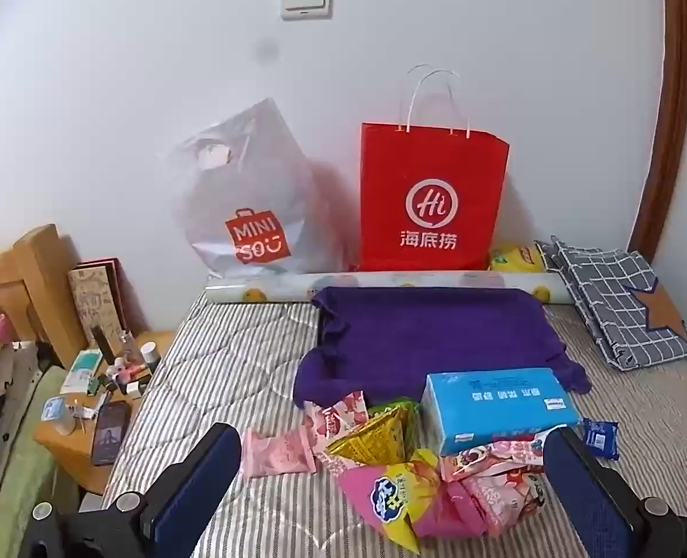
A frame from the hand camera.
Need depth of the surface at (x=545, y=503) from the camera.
approximately 25.9 cm
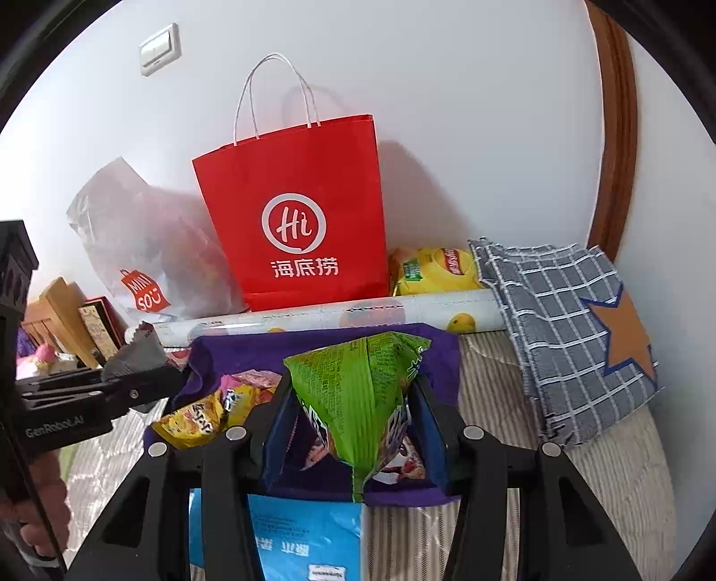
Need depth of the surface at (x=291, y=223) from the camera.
approximately 32.3 cm
